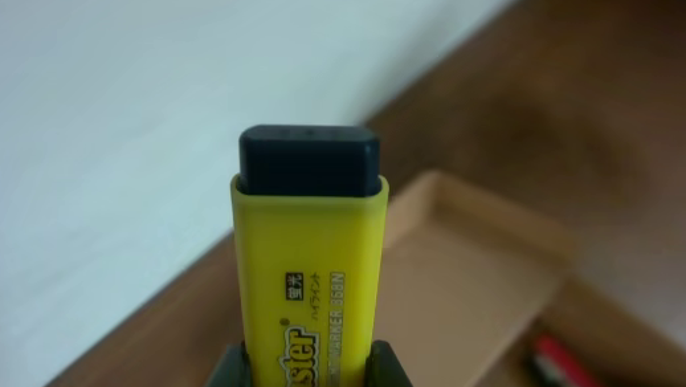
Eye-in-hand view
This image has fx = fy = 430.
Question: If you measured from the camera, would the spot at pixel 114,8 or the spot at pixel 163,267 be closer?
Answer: The spot at pixel 114,8.

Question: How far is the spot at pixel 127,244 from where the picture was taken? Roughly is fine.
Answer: 371 mm.

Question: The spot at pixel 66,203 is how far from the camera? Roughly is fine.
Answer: 299 mm.

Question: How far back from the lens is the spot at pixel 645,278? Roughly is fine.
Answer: 449 mm.

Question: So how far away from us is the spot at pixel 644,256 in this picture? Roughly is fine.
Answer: 462 mm.

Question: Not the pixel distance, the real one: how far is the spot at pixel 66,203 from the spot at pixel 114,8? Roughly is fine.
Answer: 143 mm.

